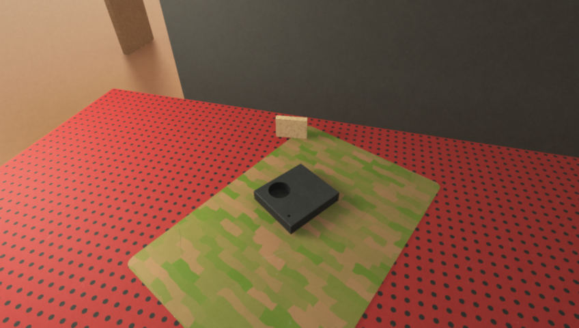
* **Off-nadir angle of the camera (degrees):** 48
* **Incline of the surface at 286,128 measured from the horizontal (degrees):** 90
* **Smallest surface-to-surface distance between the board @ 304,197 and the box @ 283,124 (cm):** 9.1
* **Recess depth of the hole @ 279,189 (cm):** 1.5
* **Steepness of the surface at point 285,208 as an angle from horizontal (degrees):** 0
